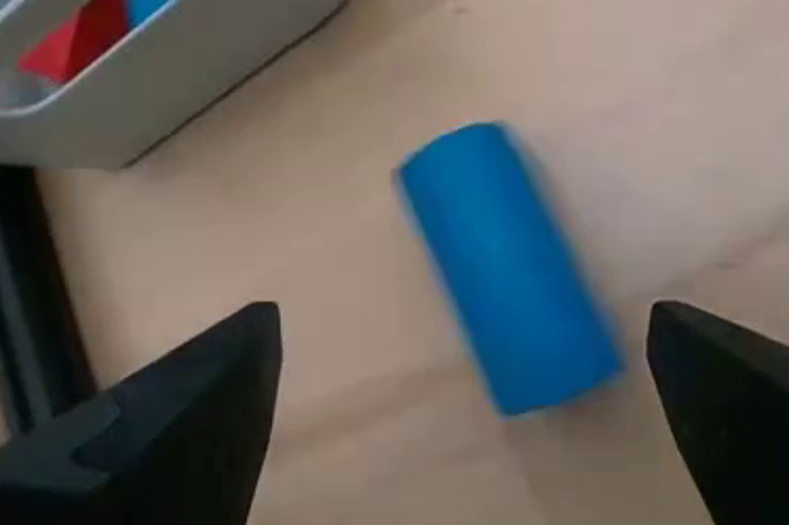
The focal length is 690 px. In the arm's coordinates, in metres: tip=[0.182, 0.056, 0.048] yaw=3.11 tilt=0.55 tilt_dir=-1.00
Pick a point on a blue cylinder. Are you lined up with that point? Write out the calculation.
Blue cylinder: at (532, 319)
Spot straight below the gripper: (507, 324)
Offset right in the picture ≈ 0.005 m
Offset up in the picture ≈ 0.000 m
Picture right, in the arm's axes = (cos(yaw), sin(yaw)) = (cos(3.11), sin(3.11)) = (-1.000, 0.032)
Picture up, in the arm's axes = (-sin(yaw), cos(yaw)) = (-0.032, -1.000)
Move = offset right × picture right + offset up × picture up = 0.005 × (-1.000, 0.032) + 0.000 × (-0.032, -1.000) = (-0.005, 0.000) m
Goal = tip + move = (0.182, 0.056) + (-0.005, 0.000) = (0.177, 0.056) m
Length of the move = √((-0.005)² + 0.000²) = 0.005 m
Lined up (within 0.02 m)? 0.005 < 0.02, so yes
